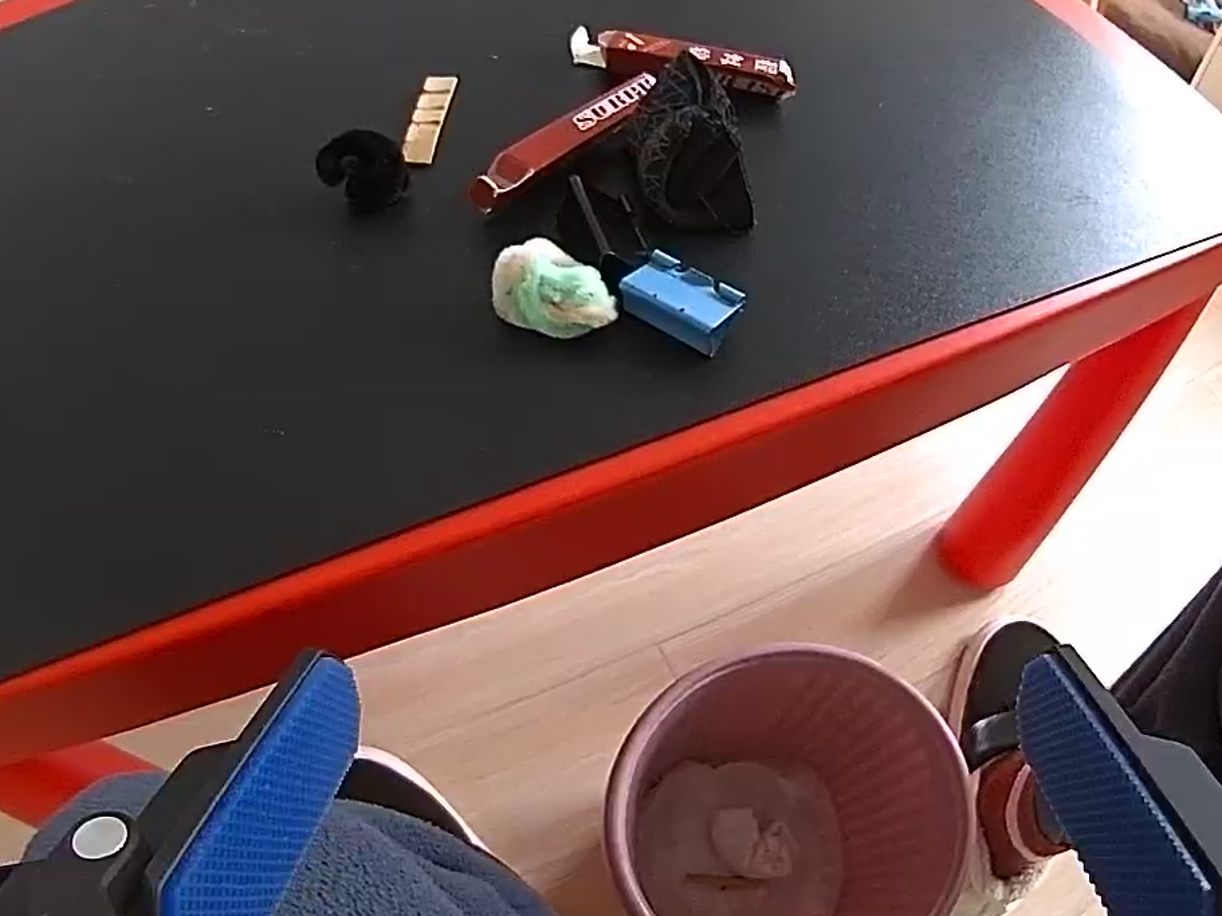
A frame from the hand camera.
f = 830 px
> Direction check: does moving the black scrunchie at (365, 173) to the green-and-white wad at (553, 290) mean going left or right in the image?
right
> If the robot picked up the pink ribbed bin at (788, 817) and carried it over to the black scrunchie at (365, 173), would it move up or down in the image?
up
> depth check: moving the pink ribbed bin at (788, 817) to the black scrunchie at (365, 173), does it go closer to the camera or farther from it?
closer
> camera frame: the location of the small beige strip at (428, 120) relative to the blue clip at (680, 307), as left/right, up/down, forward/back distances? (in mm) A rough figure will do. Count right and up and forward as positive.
-97, 85, 58
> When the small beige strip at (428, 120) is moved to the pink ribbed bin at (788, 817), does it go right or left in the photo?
right
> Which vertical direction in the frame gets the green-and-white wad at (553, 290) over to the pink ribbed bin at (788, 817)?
down
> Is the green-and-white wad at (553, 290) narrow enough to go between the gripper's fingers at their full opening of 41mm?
Yes.
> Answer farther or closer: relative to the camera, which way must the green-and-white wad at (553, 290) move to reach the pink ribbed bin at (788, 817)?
farther
